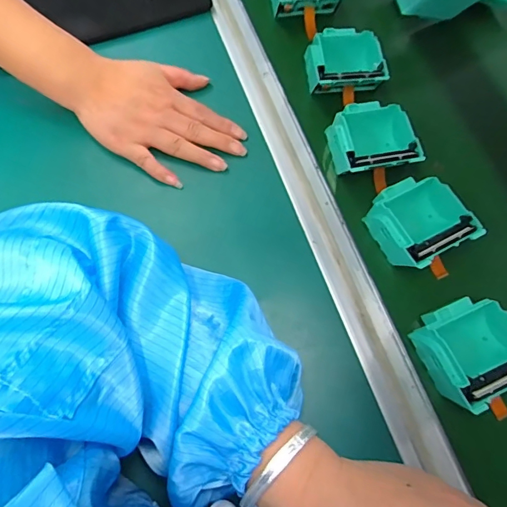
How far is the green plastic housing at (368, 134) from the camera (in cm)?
42.8
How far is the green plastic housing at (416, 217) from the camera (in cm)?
39.5
